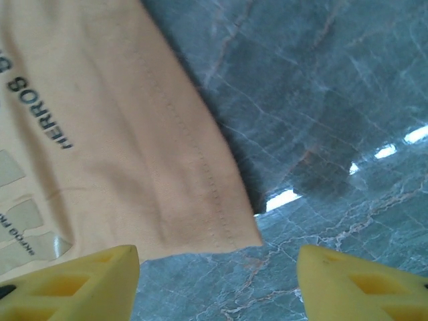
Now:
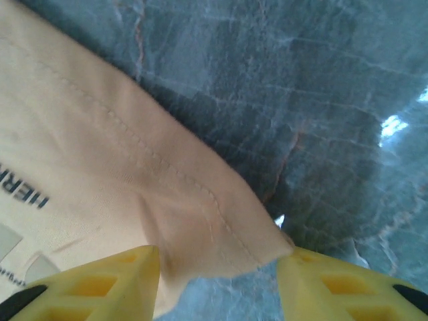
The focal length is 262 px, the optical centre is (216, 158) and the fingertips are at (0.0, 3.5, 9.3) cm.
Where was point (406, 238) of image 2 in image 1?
[353, 242]
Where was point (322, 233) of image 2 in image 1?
[298, 227]
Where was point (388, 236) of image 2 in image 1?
[342, 239]
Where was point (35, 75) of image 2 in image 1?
[123, 54]
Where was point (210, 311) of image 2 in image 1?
[183, 276]
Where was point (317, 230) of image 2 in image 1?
[296, 224]
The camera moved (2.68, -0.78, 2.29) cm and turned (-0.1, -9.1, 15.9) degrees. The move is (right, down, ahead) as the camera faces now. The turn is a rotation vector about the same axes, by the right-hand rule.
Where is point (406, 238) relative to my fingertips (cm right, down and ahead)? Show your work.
In image 1: (353, 242)
Lens distortion: small
Corrected for the turn = (353, 242) rotated by (0.1, 9.1, -15.9) degrees = (432, 199)
Shift in y = 199 - 238 = -39 px
Pixels from centre = 199 - 158 = 41 px
Depth = (focal length × move down - pixels from centre × move ahead) / shift = (262 × (-0.78) - 41 × 2.29) / (-39) = (-204.36 - 93.89) / (-39) = -298.25 / (-39) = 7.6 cm
Right of the camera = (x - centre x) × depth / focal length = (406 - 216) × 7.6 / 262 = 5.5 cm
Down from the camera = (y - centre y) × depth / focal length = (238 - 158) × 7.6 / 262 = 2.3 cm
From the fingertips = (right, down, depth) - fingertips = (5.5, 2.3, 7.6) - (0.0, 3.5, 9.3) = (5.5, -1.2, -1.7) cm
Would closing now pinch that exact spot? no
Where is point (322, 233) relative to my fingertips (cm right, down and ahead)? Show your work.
In image 1: (298, 227)
Lens distortion: small
Corrected for the turn = (298, 227) rotated by (0.1, 9.1, -15.9) degrees = (363, 199)
Shift in x = 363 - 322 = 41 px
Pixels from centre = 363 - 216 = 147 px
Depth = (focal length × move right - pixels from centre × move ahead) / shift = (262 × 2.68 - 147 × 2.29) / 41 = (702.16 - 336.63) / 41 = 365.53 / 41 = 8.9 cm
Right of the camera = (x - centre x) × depth / focal length = (322 - 216) × 8.9 / 262 = 3.6 cm
Down from the camera = (y - centre y) × depth / focal length = (233 - 158) × 8.9 / 262 = 2.5 cm
From the fingertips = (right, down, depth) - fingertips = (3.6, 2.5, 8.9) - (0.0, 3.5, 9.3) = (3.6, -1.0, -0.4) cm
Would closing now pinch that exact spot? maybe
